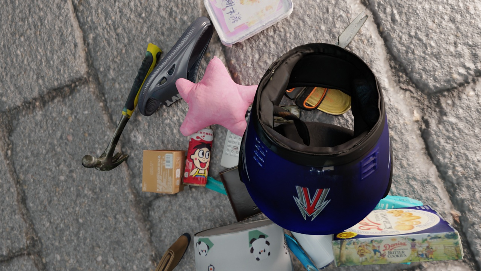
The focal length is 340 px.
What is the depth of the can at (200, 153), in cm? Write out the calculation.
Opposite edges: (203, 128), (194, 185)
Real size parallel to the image plane ≈ 13.3 cm
Apparent size = sqrt((203 - 194)^2 + (185 - 128)^2) = 58 px
Depth = focal length * real size / apparent size = 340 * 13.3 / 58 = 78.0 cm
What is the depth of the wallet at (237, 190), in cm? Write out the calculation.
Opposite edges: (229, 168), (249, 218)
Real size parallel to the image plane ≈ 12.0 cm
Apparent size = sqrt((249 - 229)^2 + (218 - 168)^2) = 54 px
Depth = focal length * real size / apparent size = 340 * 12.0 / 54 = 75.6 cm
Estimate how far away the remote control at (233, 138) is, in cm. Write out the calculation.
Opposite edges: (248, 106), (234, 166)
Real size parallel to the image plane ≈ 14.2 cm
Apparent size = sqrt((248 - 234)^2 + (166 - 106)^2) = 62 px
Depth = focal length * real size / apparent size = 340 * 14.2 / 62 = 77.9 cm
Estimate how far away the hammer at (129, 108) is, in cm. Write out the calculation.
Opposite edges: (161, 50), (92, 167)
Real size parallel to the image plane ≈ 32.7 cm
Apparent size = sqrt((161 - 92)^2 + (167 - 50)^2) = 136 px
Depth = focal length * real size / apparent size = 340 * 32.7 / 136 = 81.8 cm
